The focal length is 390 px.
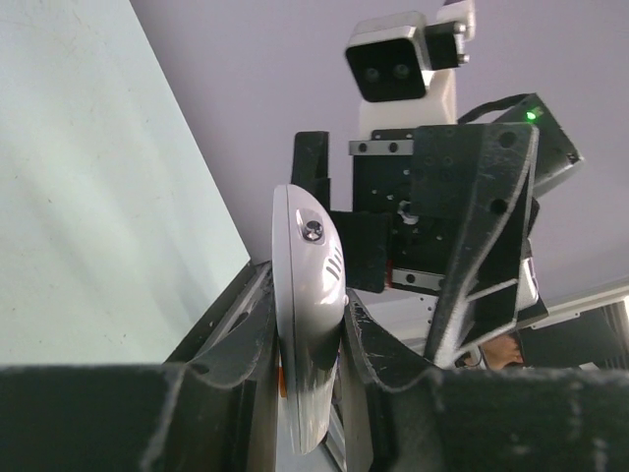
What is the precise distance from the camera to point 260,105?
0.764 meters

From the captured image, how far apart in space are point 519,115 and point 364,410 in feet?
0.822

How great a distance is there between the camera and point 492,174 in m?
0.182

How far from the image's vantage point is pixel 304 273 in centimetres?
10.1

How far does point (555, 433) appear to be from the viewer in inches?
1.23

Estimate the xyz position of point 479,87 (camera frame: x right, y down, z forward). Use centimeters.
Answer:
(29.6, -27.9, 70.0)

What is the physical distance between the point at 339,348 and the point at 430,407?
0.081 meters

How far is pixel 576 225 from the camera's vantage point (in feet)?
2.456

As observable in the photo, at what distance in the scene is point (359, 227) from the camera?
24.4 centimetres

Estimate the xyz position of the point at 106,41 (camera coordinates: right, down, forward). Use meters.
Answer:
(-0.313, -0.292, 0.562)

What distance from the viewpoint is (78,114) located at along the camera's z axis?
0.451 m

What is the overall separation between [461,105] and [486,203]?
24.11 inches

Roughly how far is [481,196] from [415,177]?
48 mm

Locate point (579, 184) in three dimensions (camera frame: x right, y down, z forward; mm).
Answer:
(499, -104, 725)

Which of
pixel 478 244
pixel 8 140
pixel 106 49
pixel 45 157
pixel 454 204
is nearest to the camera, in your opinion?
pixel 478 244

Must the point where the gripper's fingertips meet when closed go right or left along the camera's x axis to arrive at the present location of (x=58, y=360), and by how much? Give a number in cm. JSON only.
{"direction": "left", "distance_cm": 22.0}

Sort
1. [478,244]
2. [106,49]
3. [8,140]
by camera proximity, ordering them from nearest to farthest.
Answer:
[478,244] → [8,140] → [106,49]

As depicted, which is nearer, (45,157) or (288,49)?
(45,157)

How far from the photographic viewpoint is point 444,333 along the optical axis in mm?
152

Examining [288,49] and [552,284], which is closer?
[288,49]

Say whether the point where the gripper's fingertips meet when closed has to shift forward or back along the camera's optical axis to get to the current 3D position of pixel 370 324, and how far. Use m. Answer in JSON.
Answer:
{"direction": "back", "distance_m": 0.042}

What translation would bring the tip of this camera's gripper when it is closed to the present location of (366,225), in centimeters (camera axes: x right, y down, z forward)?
(3.2, -2.6, 9.2)

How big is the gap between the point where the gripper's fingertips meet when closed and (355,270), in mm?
104

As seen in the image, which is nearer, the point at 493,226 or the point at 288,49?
the point at 493,226

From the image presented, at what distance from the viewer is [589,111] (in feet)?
2.253

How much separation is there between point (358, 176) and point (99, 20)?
54.8cm

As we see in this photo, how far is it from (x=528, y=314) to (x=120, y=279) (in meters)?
0.506
